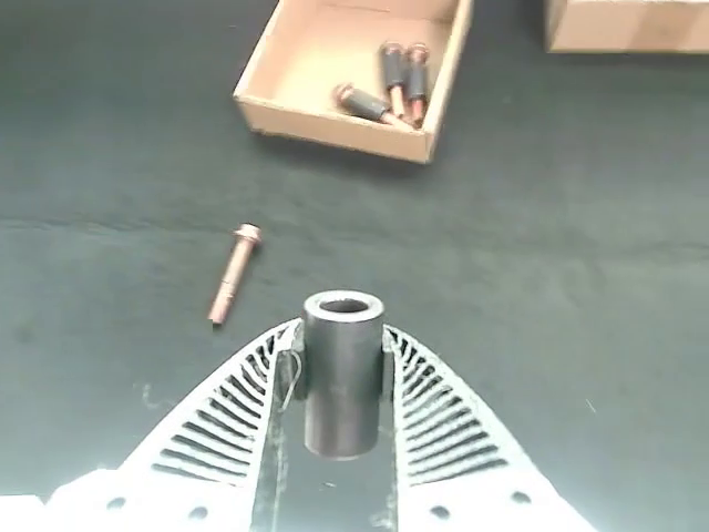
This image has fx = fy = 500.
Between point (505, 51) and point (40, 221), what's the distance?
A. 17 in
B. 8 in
A.
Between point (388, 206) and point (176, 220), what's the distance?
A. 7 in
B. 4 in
A.
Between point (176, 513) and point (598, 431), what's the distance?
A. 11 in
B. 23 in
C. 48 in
A.
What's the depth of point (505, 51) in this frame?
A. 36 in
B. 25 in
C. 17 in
C.
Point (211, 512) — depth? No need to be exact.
3 in
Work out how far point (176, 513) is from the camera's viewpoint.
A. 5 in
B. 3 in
B.
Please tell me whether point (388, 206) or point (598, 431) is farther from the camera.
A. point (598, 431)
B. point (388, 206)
B.
